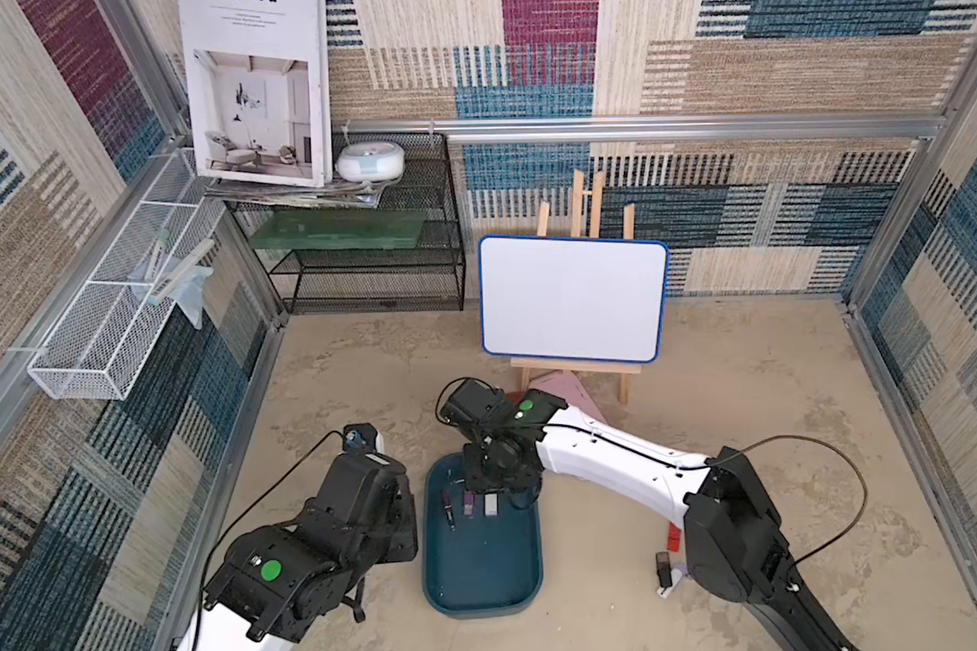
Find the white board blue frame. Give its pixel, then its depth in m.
(617, 311), 0.975 m
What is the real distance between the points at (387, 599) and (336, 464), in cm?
42.8
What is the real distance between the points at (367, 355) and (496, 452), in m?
0.571
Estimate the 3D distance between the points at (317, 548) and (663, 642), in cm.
52.8
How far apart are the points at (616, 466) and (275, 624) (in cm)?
32.9
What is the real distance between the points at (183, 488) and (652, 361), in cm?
77.5
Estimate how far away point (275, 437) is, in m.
1.045
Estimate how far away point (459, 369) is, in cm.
113.6
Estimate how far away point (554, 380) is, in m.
1.075
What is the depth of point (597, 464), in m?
0.622
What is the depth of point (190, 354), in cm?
98.5
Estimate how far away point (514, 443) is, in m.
0.662
